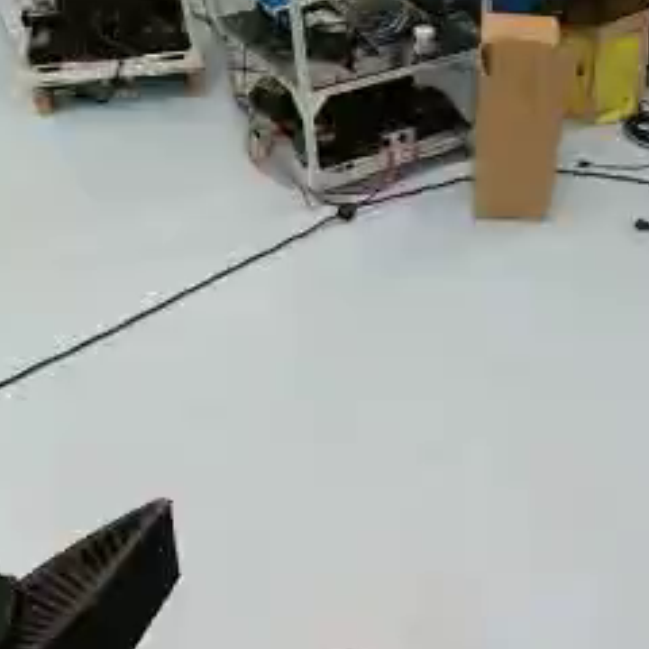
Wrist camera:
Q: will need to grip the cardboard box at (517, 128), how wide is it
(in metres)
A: Around 0.198 m, I'd say.
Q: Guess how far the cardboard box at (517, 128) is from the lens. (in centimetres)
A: Close to 153.7 cm.
